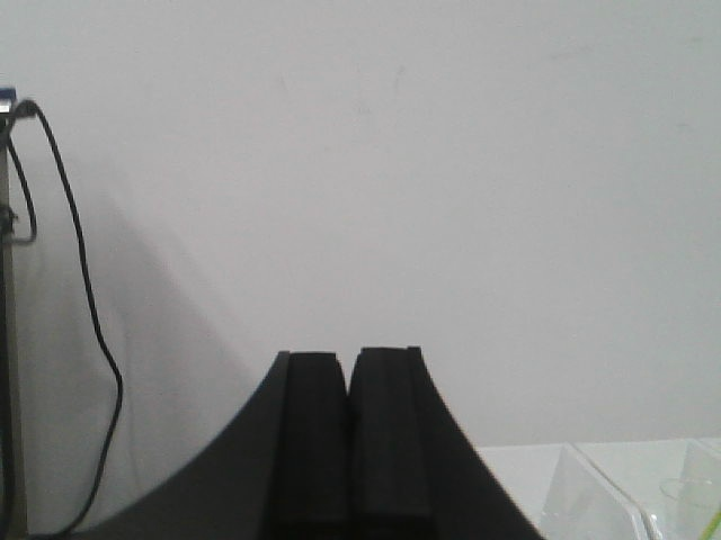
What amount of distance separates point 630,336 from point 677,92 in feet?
1.156

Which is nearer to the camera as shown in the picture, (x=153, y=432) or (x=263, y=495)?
(x=263, y=495)

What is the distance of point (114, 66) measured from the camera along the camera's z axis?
80.9 centimetres

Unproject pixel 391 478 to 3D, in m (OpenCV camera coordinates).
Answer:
(0.005, 0.031, 0.075)

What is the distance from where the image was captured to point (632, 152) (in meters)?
0.794

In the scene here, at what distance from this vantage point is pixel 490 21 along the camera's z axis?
0.798 m

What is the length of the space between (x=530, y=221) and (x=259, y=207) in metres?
0.389

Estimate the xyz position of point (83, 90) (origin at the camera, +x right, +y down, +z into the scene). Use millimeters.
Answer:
(-394, -230, 810)

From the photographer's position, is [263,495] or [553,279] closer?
[263,495]

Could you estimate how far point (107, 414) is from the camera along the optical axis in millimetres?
801

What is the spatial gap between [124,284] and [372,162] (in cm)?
40.0

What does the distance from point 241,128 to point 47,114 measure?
11.18 inches

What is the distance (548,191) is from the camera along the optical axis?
2.612 feet

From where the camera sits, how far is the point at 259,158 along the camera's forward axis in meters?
0.804

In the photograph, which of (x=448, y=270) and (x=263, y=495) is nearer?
(x=263, y=495)

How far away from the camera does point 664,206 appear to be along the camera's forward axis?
0.793 meters

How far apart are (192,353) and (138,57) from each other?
438mm

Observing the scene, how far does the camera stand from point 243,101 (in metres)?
0.805

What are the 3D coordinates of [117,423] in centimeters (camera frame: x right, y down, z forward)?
(-34.1, 25.3, 80.3)

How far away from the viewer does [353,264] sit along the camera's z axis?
2.627 ft

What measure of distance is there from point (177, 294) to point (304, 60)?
386mm
